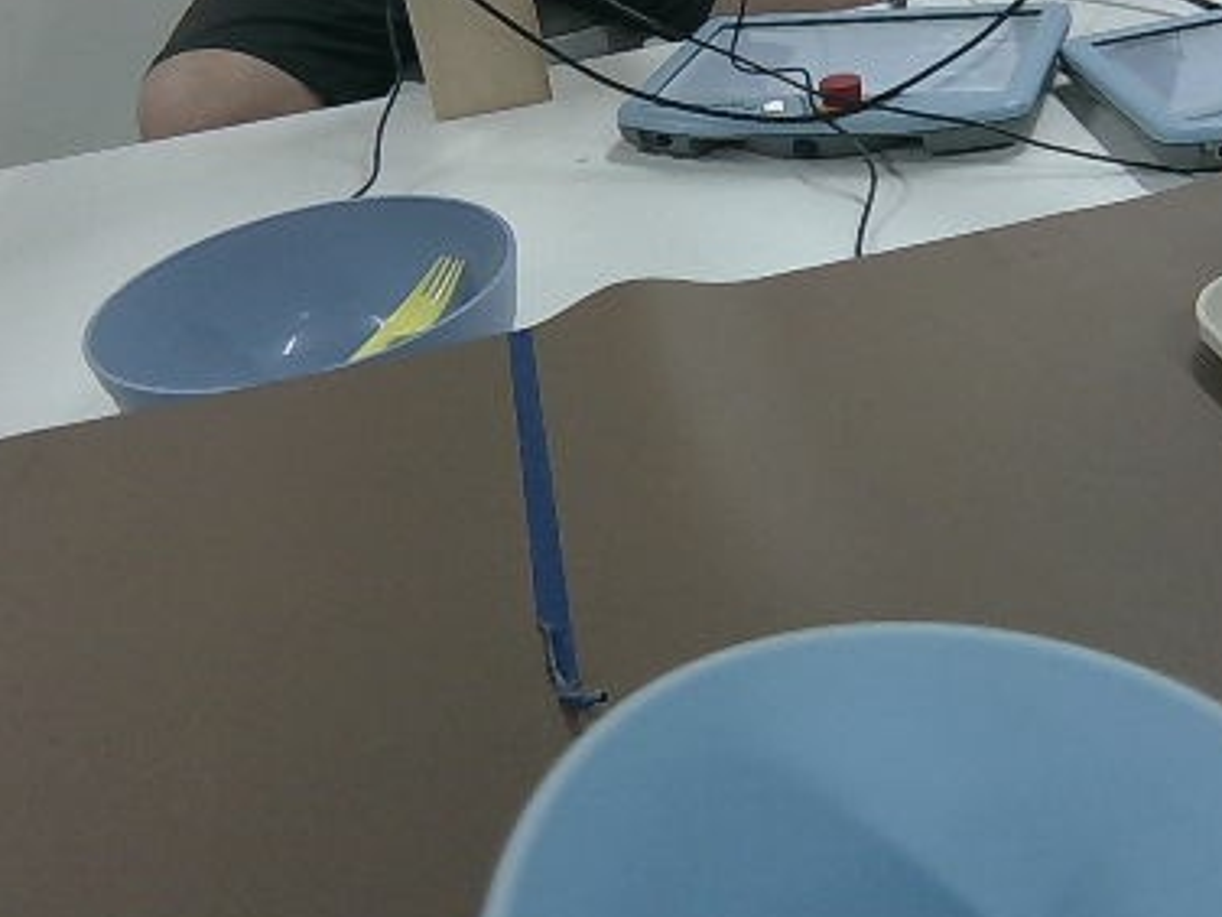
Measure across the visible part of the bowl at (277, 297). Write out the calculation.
True span ≈ 19.5 cm
Edge pixels: (85, 339), (510, 246)
Span in pixels = sqrt((510 - 85)^2 + (339 - 246)^2) = 435 px
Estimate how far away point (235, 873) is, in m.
0.38
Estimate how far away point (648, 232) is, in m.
0.94
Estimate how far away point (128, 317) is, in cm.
70.9
